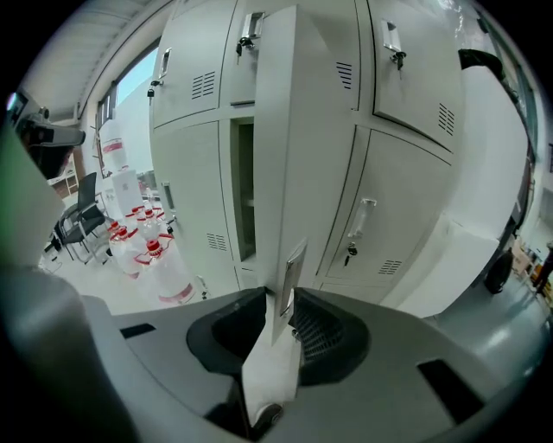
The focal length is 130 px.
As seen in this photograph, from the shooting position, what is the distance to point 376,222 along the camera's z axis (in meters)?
0.285

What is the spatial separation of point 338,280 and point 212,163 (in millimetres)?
519

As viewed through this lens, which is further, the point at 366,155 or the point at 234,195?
the point at 234,195

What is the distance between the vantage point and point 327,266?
37.9 cm

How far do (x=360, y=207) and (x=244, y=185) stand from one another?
0.310 metres

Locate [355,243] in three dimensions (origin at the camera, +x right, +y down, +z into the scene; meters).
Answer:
(0.210, 0.055, 0.323)

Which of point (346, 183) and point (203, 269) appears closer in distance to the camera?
point (346, 183)

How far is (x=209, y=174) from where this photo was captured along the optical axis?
306 millimetres

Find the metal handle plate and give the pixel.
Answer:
(295, 268)

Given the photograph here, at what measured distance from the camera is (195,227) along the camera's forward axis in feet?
1.328

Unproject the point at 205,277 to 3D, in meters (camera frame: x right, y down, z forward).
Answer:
(-0.349, 0.257, 0.551)

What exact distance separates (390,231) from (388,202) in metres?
0.086

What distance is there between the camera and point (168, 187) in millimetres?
349

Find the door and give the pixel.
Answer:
(289, 131)

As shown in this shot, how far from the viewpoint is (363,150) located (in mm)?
220

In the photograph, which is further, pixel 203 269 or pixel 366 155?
pixel 203 269

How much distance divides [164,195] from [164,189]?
0.079ft

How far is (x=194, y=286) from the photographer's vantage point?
0.636 metres

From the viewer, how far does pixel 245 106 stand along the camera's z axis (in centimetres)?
21.8
